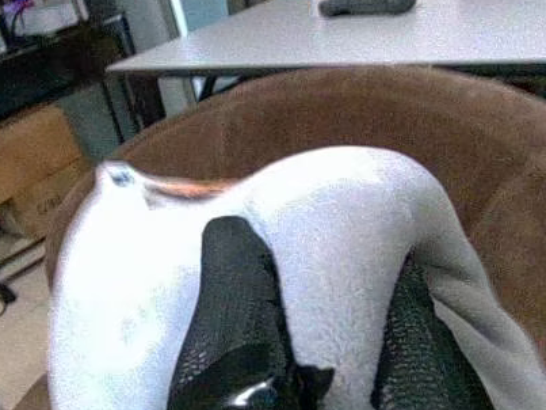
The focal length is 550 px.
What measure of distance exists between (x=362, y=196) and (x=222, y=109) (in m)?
0.76

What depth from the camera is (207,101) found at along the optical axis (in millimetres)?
851

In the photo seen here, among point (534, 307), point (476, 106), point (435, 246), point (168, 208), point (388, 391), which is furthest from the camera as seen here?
point (476, 106)

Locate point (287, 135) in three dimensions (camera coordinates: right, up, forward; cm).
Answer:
(2.0, 9.4, 74.3)

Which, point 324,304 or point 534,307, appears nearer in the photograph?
point 324,304

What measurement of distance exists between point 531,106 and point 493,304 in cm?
50.7

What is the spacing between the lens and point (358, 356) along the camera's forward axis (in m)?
0.06

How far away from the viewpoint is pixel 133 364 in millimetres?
99

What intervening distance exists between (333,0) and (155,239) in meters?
1.06

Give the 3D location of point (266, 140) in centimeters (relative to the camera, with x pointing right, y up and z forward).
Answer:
(-1.0, 8.9, 76.4)

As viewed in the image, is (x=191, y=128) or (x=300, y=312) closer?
(x=300, y=312)

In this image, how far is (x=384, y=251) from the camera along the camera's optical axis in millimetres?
69

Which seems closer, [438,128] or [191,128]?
[438,128]

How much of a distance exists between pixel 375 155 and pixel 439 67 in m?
0.68

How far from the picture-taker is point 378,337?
6.3 cm

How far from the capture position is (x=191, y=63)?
100.3 centimetres

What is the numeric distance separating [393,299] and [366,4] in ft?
3.47

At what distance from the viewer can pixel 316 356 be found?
0.202 feet

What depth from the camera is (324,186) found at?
0.243ft

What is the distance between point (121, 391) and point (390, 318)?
56mm

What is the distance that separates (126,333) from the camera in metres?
0.10

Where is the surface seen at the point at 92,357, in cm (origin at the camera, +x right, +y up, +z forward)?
(-3.6, -3.0, 10.9)

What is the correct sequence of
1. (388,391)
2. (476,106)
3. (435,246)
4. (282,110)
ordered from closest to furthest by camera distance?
(388,391), (435,246), (476,106), (282,110)
